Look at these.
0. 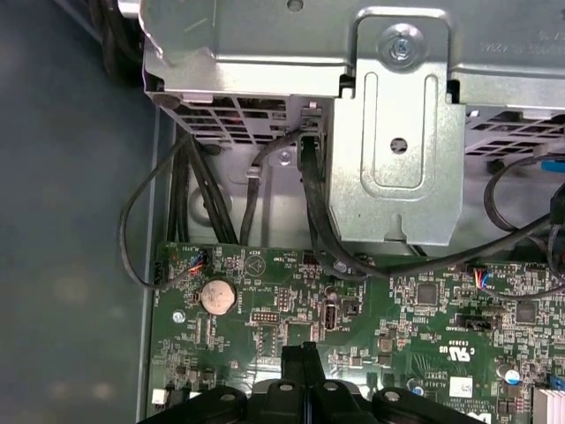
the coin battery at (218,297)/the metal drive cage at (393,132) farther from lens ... The coin battery.
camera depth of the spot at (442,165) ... 12.6 cm.
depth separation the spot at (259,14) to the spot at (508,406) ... 7.1 cm.
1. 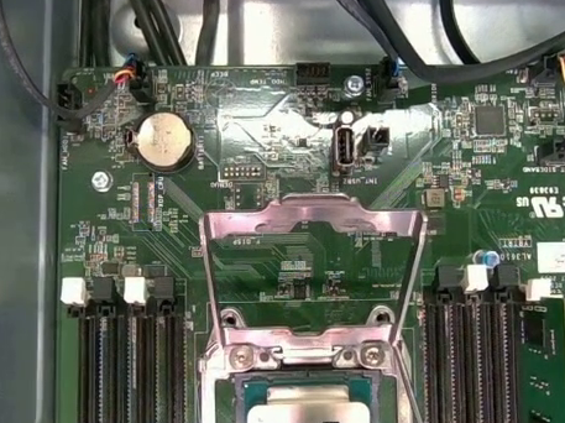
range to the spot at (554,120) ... 18.9 cm.
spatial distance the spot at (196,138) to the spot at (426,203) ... 8.9 cm.
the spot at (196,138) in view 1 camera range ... 18.6 cm.
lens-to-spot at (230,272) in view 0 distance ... 21.0 cm.
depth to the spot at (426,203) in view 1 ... 18.2 cm.
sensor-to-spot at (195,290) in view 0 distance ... 20.6 cm.
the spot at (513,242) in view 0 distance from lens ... 18.9 cm.
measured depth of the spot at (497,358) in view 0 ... 20.3 cm.
